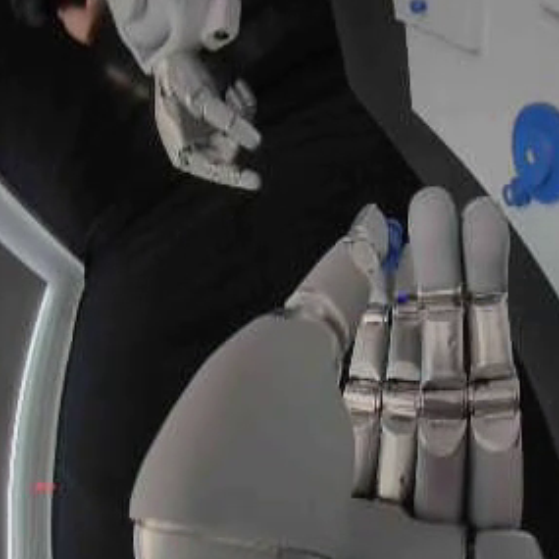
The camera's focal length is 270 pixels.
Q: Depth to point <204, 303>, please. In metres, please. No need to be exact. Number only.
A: 0.81
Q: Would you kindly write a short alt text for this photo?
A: Two grey robotic hands, the closer one holding a small blue item.
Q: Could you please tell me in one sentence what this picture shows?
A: It shows two grey robotic hands over a dark surface, with the nearer one pinching a small blue item and a round blue object lying on a white surface to the right.
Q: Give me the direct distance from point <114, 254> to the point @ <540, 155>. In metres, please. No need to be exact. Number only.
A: 1.49
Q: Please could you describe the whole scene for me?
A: A large grey robotic hand with jointed fingers fills the lower middle of the view, holding something small and blue between its thumb and a finger, while a second robotic hand appears near the top. The background is mostly black, with a pale angled frame or edge on the left. On the right is a white surface with a round blue object that has a small hole in its middle and a bit sticking out at its lower left.
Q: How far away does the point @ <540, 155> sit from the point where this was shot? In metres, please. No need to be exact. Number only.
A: 0.12
